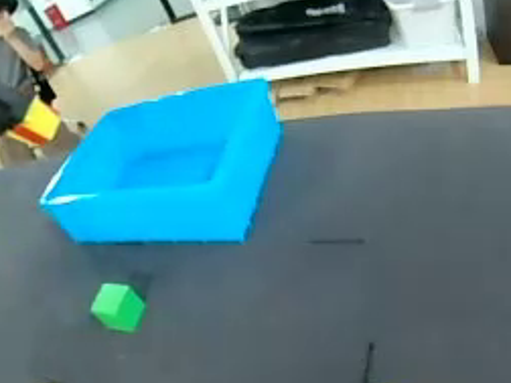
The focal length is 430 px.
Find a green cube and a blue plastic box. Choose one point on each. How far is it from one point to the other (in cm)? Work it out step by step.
Green cube: at (118, 307), depth ≈ 35.0 cm
Blue plastic box: at (171, 169), depth ≈ 50.3 cm
Offset across the image ≈ 14.5 cm
Depth offset = 50.3 - 35.0 = 15.3 cm
Distance = √(offset across the image² + depth offset²) = √(14.5² + 15.3²) = 21.1 cm
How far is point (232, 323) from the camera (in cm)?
33.2
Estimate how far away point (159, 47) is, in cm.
308.5
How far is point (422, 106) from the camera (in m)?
1.529
